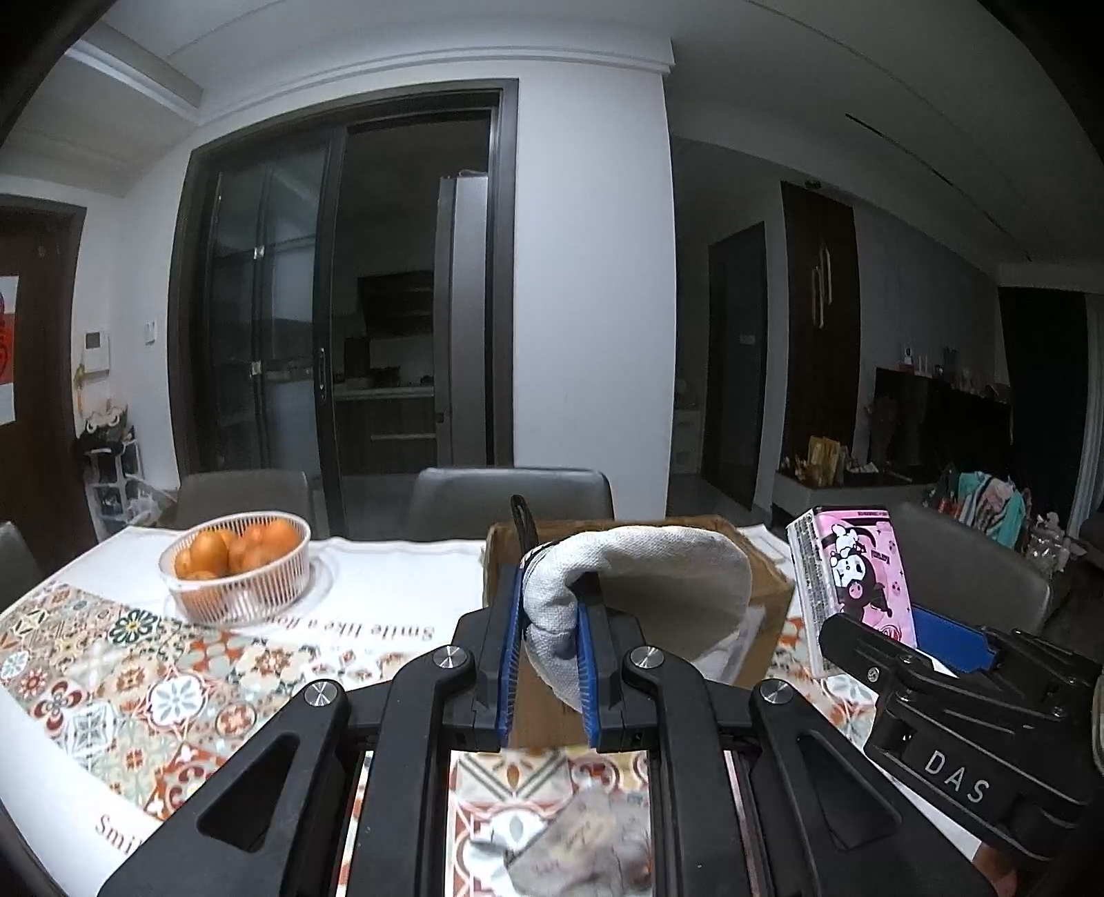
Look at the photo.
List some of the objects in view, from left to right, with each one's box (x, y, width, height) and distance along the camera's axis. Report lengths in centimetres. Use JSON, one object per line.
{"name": "white plastic basket", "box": [159, 511, 151, 115], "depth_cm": 43.1}
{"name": "gray leather chair", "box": [172, 469, 143, 60], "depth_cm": 66.5}
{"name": "orange fruit", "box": [189, 531, 39, 47], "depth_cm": 44.5}
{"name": "orange fruit", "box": [228, 538, 22, 36], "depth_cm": 49.6}
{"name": "orange fruit", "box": [241, 544, 39, 28], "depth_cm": 47.9}
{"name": "orange fruit", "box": [264, 518, 37, 39], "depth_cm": 52.8}
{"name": "gray leather chair", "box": [407, 468, 206, 74], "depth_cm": 74.0}
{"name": "refrigerator", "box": [433, 172, 56, 294], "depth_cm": 154.8}
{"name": "cardboard box", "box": [484, 515, 309, 234], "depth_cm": 28.5}
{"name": "pink cartoon box", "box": [787, 507, 129, 170], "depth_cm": 13.9}

